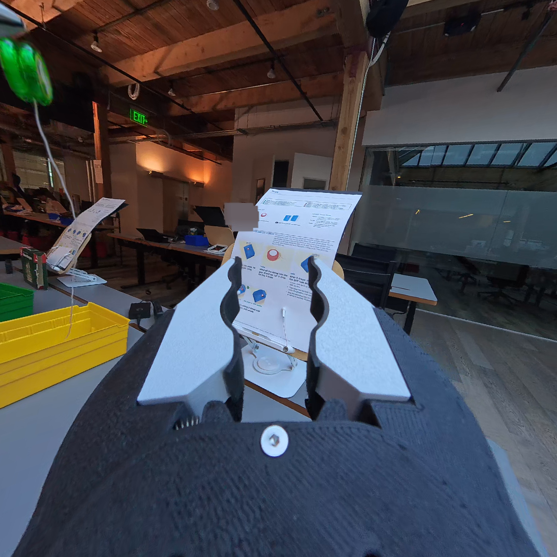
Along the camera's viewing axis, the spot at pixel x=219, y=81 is 420.6 cm out.
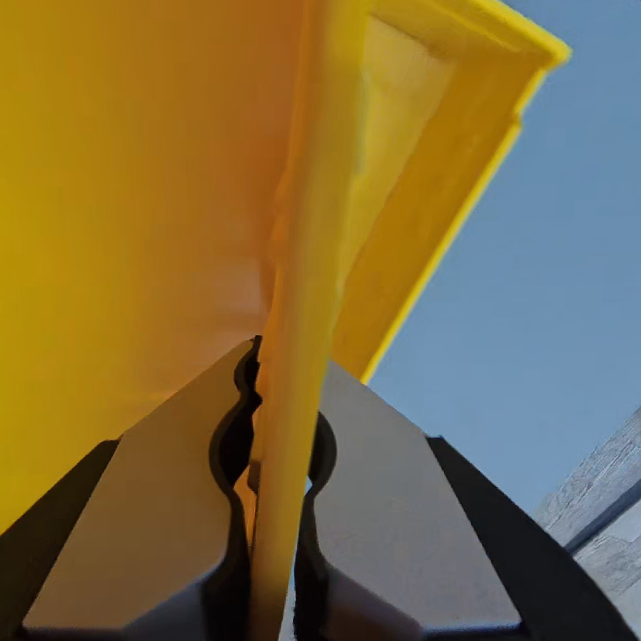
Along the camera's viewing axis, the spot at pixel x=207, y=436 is 9.2 cm out.
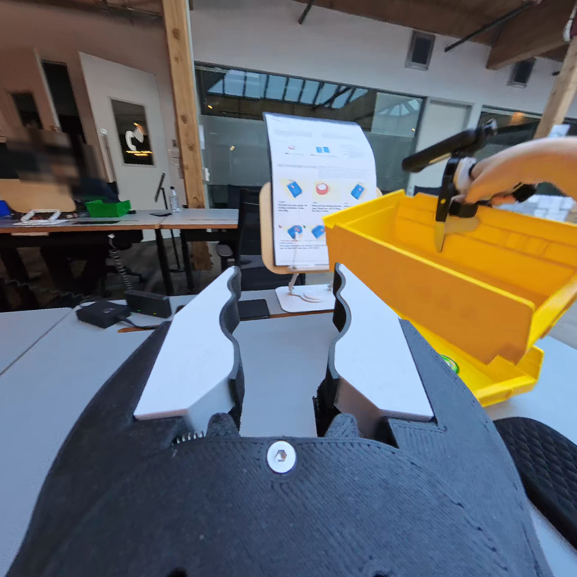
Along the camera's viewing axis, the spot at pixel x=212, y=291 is 10.9 cm out.
